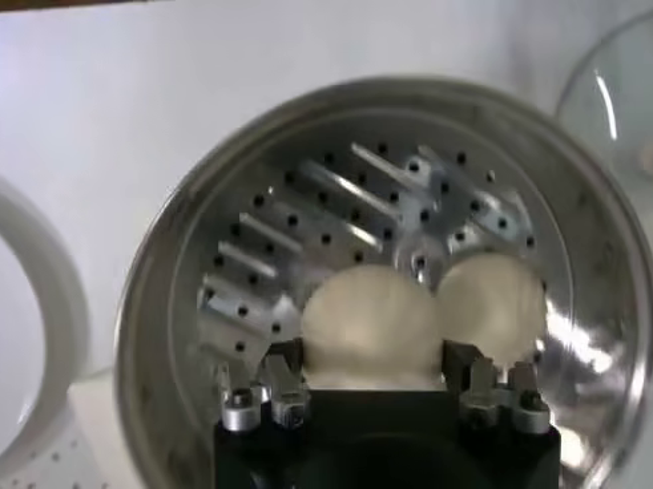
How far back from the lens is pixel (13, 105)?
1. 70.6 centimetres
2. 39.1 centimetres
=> 2.
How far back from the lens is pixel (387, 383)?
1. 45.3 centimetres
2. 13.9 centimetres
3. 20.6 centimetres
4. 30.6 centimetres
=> 3.
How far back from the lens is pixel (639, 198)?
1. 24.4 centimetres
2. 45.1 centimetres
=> 2.
